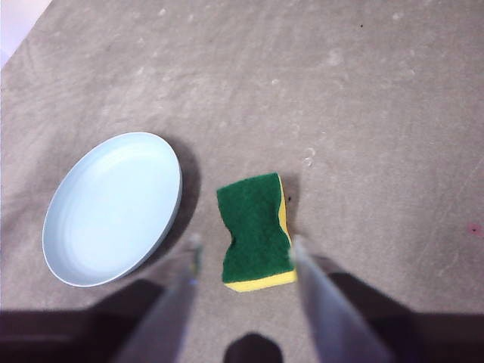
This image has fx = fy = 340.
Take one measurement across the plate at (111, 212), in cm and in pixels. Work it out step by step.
Actual size ≈ 19.0 cm
Edge pixels: (51, 270), (172, 149)
Size in pixels = √((172 − 51)² + (270 − 149)²) = 171 px
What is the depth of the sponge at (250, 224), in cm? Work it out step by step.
Actual size ≈ 10.2 cm
Edge pixels: (244, 179), (260, 288)
Size in pixels = √((260 − 244)² + (288 − 179)²) = 110 px
Depth = focal length × actual size ÷ size in pixels = 340 × 10.2 ÷ 110 = 31.5 cm
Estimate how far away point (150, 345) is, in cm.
8.3
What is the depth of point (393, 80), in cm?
36.4
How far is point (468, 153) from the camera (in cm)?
30.0
